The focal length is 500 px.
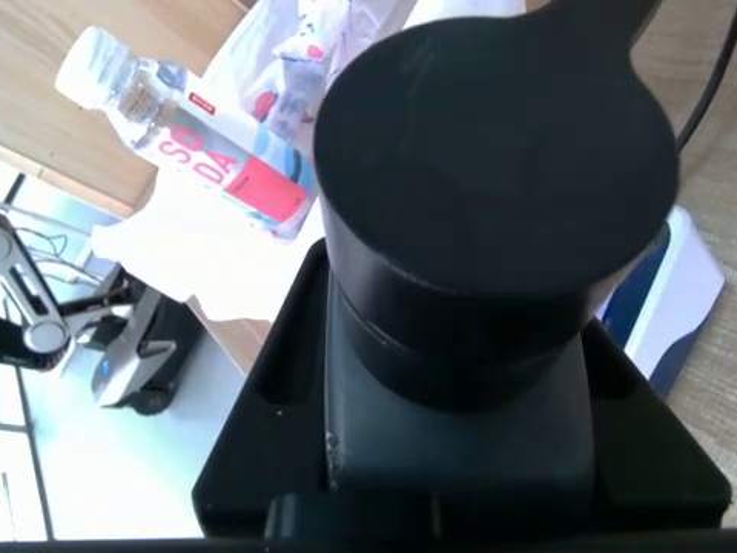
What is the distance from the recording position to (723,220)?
215mm

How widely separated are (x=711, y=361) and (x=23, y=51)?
0.691 metres

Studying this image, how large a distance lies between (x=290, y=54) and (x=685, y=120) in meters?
0.301

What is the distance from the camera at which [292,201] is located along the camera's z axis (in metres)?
0.336

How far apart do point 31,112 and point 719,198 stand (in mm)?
674

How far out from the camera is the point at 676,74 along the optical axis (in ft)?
0.824

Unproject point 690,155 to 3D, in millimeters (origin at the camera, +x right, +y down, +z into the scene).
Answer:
(153, -58, 234)

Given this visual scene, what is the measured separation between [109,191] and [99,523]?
71.04 inches

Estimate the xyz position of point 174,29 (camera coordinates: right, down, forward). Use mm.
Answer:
(-240, -305, 619)

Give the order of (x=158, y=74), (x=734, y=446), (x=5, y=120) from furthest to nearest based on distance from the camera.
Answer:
1. (x=5, y=120)
2. (x=158, y=74)
3. (x=734, y=446)

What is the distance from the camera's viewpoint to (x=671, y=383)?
0.203 metres

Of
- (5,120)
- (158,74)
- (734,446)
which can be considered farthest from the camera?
(5,120)

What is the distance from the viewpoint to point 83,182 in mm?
640

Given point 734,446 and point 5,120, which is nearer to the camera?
point 734,446

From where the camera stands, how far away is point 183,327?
175.0 cm

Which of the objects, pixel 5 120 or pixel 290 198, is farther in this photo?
pixel 5 120

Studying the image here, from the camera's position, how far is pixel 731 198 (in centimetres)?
21.6

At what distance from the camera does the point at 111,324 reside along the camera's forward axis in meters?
1.840

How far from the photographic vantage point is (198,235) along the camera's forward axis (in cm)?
34.9

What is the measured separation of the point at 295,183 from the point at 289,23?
157 mm

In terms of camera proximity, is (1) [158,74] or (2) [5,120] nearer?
(1) [158,74]

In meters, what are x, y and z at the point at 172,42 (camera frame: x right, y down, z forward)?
(-0.243, -0.292, 0.622)

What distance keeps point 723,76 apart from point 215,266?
30.6cm
